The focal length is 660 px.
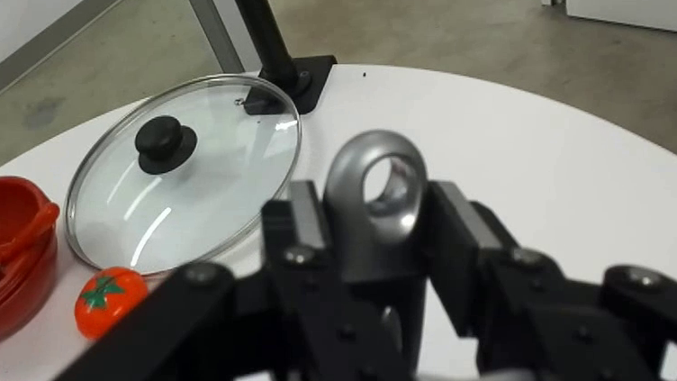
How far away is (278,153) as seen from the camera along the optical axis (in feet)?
2.039

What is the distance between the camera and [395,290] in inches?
6.42

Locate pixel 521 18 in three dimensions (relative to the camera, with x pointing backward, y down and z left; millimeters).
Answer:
(-2045, -517, -540)

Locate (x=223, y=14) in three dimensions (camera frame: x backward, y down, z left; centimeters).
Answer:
(-102.9, -28.1, 18.3)

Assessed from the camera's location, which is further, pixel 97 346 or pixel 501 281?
pixel 501 281

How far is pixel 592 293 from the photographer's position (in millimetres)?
135

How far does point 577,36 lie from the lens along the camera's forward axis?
6.270 ft

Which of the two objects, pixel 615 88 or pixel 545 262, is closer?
pixel 545 262

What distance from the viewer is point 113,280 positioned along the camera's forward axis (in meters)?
0.512

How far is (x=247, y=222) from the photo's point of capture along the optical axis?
0.558 m

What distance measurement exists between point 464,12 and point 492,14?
0.318ft

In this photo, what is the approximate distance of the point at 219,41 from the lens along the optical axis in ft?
3.621

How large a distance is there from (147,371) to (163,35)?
2673mm

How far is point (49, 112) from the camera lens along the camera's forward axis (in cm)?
243.5

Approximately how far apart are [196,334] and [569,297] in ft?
0.216

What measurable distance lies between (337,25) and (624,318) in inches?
90.12

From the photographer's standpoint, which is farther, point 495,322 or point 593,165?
point 593,165

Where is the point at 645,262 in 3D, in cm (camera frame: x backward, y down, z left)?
(-44.8, 4.4, -18.9)

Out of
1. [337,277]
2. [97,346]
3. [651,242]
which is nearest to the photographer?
[97,346]

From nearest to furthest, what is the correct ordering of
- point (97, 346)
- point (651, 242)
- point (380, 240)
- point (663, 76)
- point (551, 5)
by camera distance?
point (97, 346) < point (380, 240) < point (651, 242) < point (663, 76) < point (551, 5)

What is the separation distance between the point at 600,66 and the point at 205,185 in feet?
4.753

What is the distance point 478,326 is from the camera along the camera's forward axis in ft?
0.476

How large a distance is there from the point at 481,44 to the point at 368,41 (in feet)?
1.231
